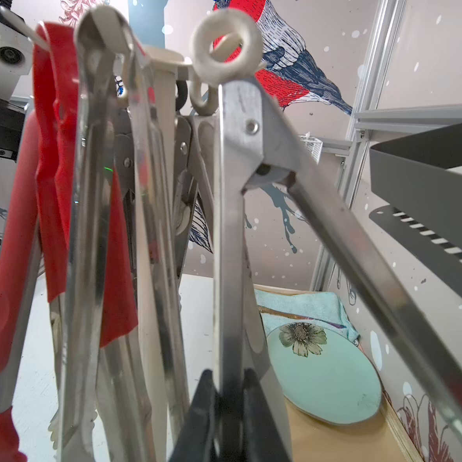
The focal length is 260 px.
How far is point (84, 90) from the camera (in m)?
0.09
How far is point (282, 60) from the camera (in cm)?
59.2
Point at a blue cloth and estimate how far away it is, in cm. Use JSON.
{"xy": [316, 305], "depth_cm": 61.9}
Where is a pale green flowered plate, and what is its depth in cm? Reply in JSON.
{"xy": [327, 376], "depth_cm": 45.7}
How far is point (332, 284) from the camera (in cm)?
70.5
